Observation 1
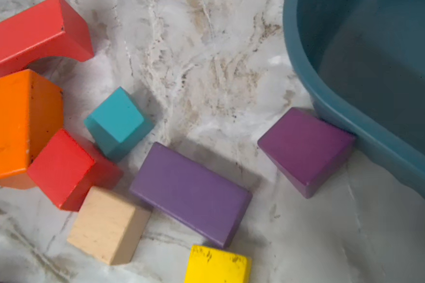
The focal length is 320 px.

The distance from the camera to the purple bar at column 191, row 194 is 16.9 centimeters.
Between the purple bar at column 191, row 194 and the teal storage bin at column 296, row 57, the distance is 8.9 centimeters.
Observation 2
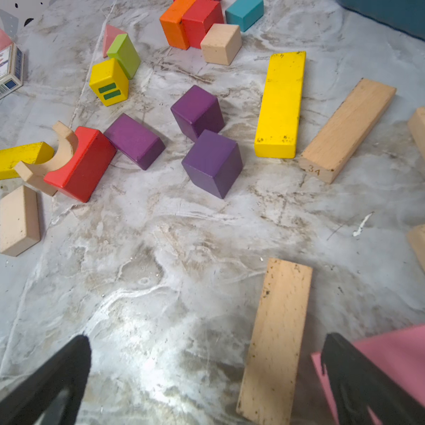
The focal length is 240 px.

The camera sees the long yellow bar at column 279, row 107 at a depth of 18.1 centimeters.
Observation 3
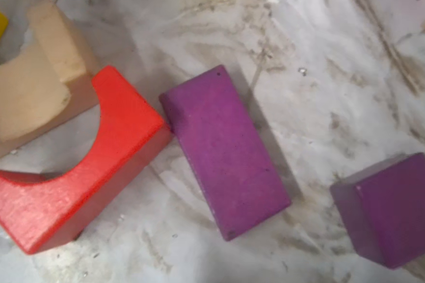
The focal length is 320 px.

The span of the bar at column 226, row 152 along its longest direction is 5.8 centimeters.
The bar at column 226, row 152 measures 2.9 centimeters across.
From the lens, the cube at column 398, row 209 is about 11.1 centimeters away.
